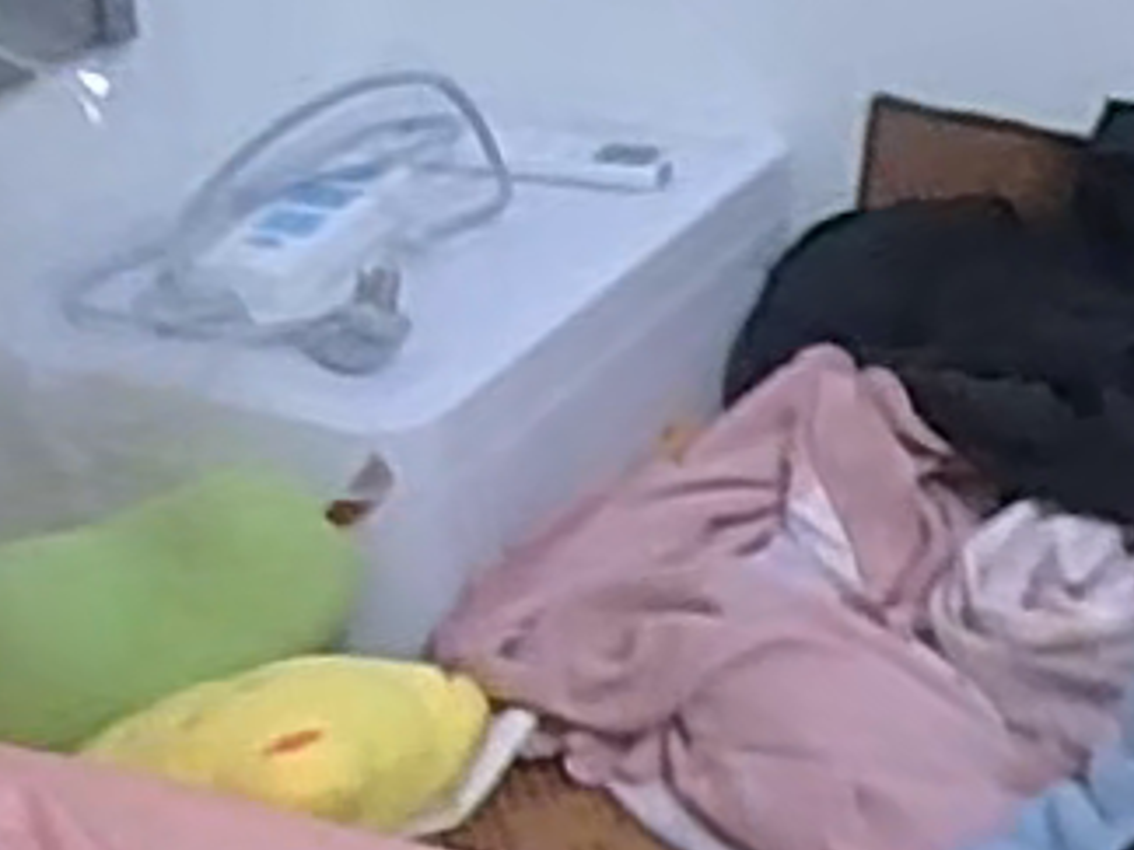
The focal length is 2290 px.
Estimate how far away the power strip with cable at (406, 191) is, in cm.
107.9
